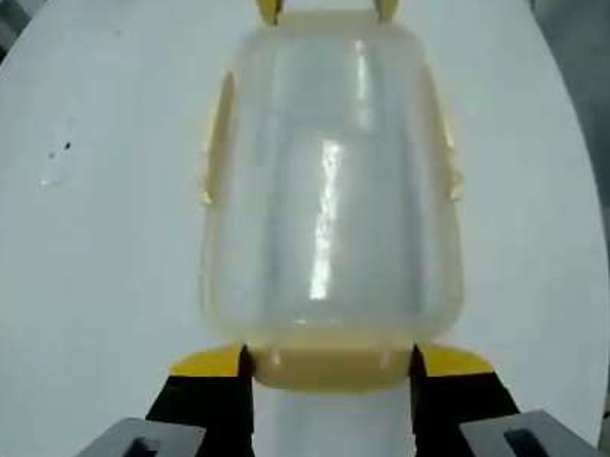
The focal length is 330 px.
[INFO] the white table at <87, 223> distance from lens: 12 inches
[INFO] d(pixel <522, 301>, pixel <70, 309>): 16 inches
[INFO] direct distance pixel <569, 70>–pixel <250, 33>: 15 inches
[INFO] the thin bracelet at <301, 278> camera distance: thin bracelet not found
